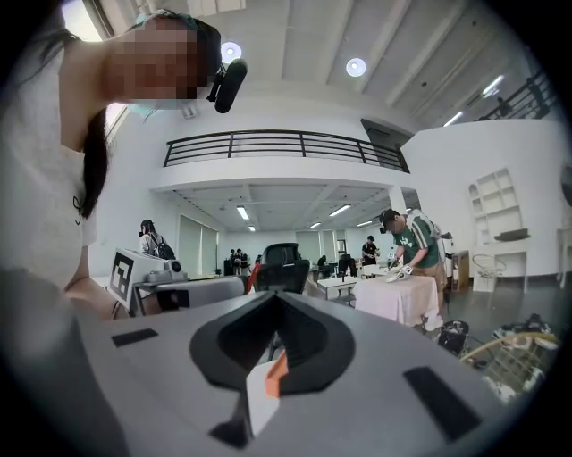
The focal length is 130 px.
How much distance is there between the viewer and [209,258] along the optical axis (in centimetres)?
442.8

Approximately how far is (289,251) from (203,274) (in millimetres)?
4233

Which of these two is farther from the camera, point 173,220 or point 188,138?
point 173,220

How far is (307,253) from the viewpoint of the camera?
15.308 ft

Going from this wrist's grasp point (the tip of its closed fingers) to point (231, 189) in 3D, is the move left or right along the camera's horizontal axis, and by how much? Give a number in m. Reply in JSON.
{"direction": "left", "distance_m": 1.094}

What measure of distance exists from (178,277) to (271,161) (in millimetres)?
2394

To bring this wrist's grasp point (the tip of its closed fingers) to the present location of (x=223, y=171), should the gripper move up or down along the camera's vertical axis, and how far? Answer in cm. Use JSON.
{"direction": "up", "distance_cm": 101.2}

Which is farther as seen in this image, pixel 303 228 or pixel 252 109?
pixel 303 228

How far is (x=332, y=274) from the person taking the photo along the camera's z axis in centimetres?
416.7

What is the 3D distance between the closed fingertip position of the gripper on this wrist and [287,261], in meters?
0.90

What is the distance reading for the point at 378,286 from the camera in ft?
3.36

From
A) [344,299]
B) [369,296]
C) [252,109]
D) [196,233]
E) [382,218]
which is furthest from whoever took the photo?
[196,233]

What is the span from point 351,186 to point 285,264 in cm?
275.6

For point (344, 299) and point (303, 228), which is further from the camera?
point (303, 228)

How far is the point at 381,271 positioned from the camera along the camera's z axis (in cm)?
215.3

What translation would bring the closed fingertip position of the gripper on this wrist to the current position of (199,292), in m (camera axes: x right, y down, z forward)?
(-0.081, 0.016, 0.016)

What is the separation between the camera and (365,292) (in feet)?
3.79

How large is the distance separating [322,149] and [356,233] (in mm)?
3394

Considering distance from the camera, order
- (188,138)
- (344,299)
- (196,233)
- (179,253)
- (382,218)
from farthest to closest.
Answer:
(196,233) → (179,253) → (188,138) → (344,299) → (382,218)

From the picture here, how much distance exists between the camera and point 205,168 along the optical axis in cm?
211.7

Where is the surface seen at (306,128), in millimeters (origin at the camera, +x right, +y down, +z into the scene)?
(540, -2243, 2632)

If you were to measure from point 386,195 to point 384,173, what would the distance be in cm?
88.5

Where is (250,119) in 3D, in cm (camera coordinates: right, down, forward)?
(-71.7, -246.5, 255.7)

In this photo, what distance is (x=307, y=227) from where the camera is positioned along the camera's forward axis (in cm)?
475.5

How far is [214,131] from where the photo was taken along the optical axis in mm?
2439

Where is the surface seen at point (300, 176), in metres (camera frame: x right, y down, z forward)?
(0.316, -0.871, 2.217)

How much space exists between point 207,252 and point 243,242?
1.32m
